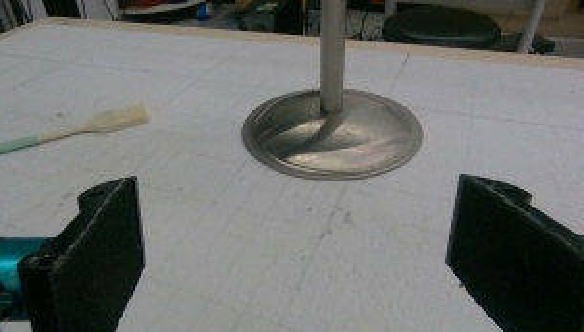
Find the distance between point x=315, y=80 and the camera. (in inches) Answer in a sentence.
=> The distance between the lens and point x=315, y=80 is 17.6in.
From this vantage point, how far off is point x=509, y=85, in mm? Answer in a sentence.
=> The range from the camera to point x=509, y=85 is 421mm.
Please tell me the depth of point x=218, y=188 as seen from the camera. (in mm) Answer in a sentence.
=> Looking through the camera, point x=218, y=188 is about 297mm away.
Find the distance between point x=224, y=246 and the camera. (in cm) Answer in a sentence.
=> The depth of point x=224, y=246 is 25.0cm.
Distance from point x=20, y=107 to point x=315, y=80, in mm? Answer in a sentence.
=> The distance of point x=315, y=80 from point x=20, y=107 is about 311mm.
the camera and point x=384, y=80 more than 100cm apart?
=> no
